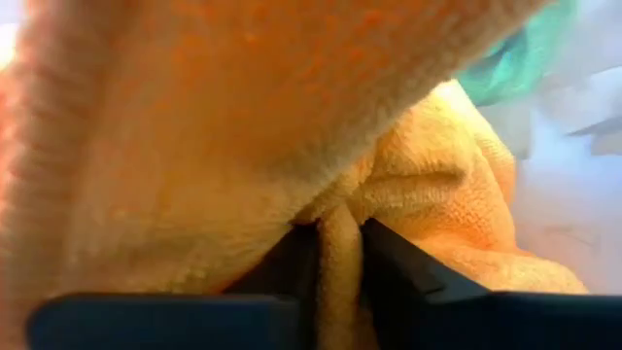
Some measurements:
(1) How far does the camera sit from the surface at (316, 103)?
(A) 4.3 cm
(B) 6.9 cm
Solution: (B) 6.9 cm
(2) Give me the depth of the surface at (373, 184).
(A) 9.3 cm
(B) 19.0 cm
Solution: (A) 9.3 cm
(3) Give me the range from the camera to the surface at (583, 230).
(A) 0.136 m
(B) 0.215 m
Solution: (B) 0.215 m
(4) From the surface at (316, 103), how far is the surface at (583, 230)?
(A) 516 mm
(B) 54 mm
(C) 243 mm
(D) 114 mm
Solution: (C) 243 mm
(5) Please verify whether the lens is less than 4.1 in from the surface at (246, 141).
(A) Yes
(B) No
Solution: (A) Yes
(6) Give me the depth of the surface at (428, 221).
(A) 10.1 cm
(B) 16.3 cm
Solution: (A) 10.1 cm
